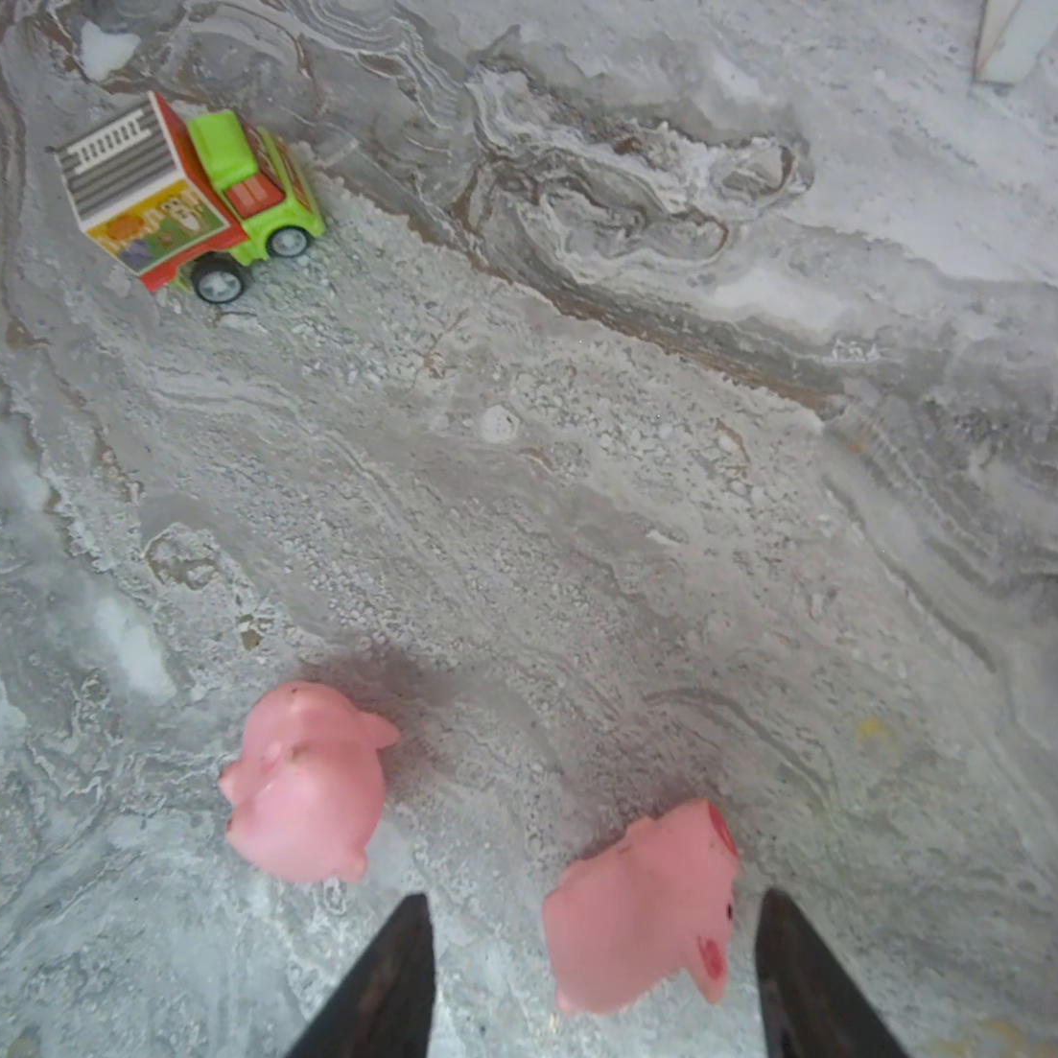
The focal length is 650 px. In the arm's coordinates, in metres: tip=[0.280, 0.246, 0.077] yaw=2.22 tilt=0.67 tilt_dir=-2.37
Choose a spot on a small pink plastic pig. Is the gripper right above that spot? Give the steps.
Small pink plastic pig: at (639, 905)
Where the gripper would land: (607, 868)
Offset right in the image ≈ 0.007 m
Offset up in the image ≈ -0.006 m
Image right, in the arm's axes = (cos(yaw), sin(yaw)) = (cos(2.22), sin(2.22)) = (-0.605, 0.797)
Image up, in the arm's axes = (-sin(yaw), cos(yaw)) = (-0.797, -0.605)
Move = offset right · image right + offset up · image up = 0.007 · (-0.605, 0.797) + (-0.006) · (-0.797, -0.605) = (0.001, 0.009) m
Target = tip + move = (0.280, 0.246) + (0.001, 0.009) = (0.281, 0.255) m
Distance to move = √(0.001² + 0.009²) = 0.009 m
Lined up (within 0.02 m)? 0.009 < 0.02, so yes
